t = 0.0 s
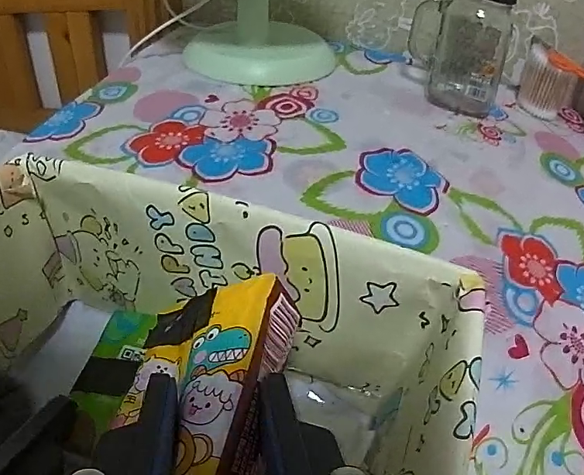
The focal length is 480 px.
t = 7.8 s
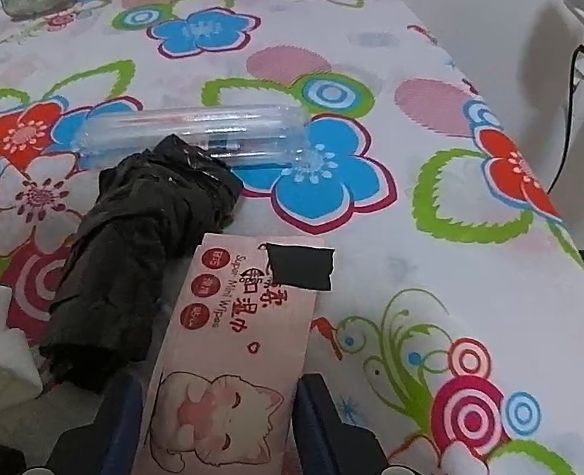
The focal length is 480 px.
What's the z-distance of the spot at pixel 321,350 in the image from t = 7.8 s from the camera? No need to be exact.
16 cm
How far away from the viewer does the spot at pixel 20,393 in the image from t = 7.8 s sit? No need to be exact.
10 cm
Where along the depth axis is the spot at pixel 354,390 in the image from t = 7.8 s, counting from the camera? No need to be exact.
15 cm
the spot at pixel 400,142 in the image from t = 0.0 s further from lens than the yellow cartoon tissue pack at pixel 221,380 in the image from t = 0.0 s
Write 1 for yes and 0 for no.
1
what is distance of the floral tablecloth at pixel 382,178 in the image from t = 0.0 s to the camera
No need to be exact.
37 cm
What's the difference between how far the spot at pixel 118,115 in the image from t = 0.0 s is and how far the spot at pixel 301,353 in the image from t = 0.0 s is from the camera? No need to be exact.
22 cm
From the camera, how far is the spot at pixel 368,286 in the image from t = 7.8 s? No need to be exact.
18 cm
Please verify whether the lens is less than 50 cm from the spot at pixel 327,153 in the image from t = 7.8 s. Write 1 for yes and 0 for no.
1
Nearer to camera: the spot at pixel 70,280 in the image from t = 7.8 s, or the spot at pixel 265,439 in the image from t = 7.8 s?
The spot at pixel 265,439 in the image from t = 7.8 s
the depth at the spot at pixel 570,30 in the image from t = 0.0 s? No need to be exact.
50 cm
